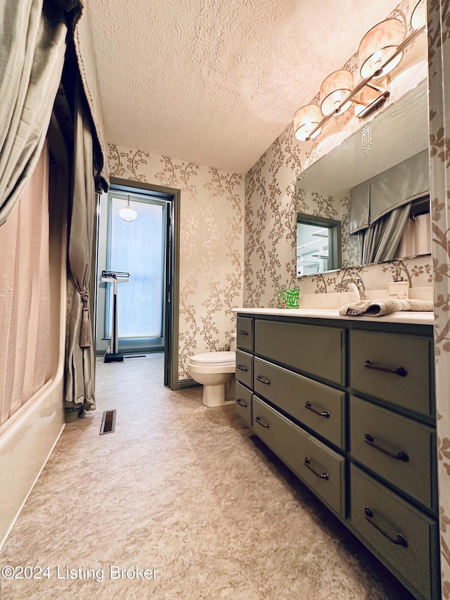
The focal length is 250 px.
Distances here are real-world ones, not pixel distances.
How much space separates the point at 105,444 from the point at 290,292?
1.62 metres

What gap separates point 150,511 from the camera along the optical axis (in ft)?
3.47

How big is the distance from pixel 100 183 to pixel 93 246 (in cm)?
54

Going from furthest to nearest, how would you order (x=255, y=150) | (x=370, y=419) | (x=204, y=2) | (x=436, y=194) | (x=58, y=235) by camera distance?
(x=255, y=150)
(x=58, y=235)
(x=204, y=2)
(x=370, y=419)
(x=436, y=194)

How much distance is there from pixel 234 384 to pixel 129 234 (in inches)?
134

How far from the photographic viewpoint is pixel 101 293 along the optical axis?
4301mm

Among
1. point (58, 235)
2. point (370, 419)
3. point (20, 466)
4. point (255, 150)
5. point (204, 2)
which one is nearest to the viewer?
point (370, 419)

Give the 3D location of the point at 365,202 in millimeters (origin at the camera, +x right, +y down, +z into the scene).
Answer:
(799, -554, 1401)

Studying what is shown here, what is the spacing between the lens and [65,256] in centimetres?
180

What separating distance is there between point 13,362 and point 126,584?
97 cm

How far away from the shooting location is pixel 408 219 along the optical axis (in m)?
1.20

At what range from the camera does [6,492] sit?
3.06 feet

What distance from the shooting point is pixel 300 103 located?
1902 millimetres

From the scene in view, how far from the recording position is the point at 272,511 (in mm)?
1068

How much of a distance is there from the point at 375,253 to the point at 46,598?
1884mm

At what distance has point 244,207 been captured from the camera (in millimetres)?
2893

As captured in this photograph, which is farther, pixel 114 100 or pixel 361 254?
pixel 114 100

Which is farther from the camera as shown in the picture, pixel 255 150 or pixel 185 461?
pixel 255 150

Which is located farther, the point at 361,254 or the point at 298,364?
the point at 361,254

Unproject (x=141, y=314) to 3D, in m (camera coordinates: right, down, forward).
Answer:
(-1.54, 0.26, 4.57)

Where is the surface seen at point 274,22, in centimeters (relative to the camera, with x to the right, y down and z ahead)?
(27, -154, 137)

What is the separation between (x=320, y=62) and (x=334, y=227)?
3.45 ft

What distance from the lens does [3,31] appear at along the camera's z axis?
1.98 feet
